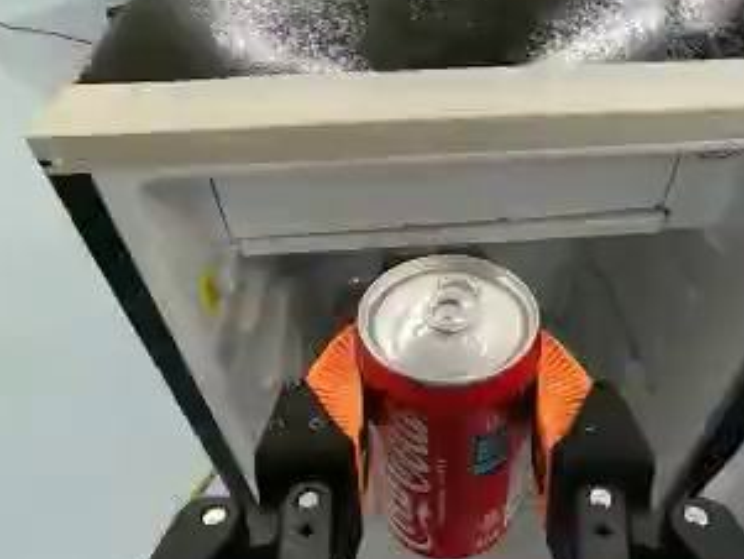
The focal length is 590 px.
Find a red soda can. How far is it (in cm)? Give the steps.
Location: (448, 424)
Edges: (372, 406), (522, 406)
Span in pixels = 522 - 372 = 150 px
Real span ≈ 3.9 cm
Distance from the camera = focal length × real span / span in pixels = 590 × 3.9 / 150 = 15.3 cm
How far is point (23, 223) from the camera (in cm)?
143.1
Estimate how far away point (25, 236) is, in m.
1.40
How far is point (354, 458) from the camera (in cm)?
13.8
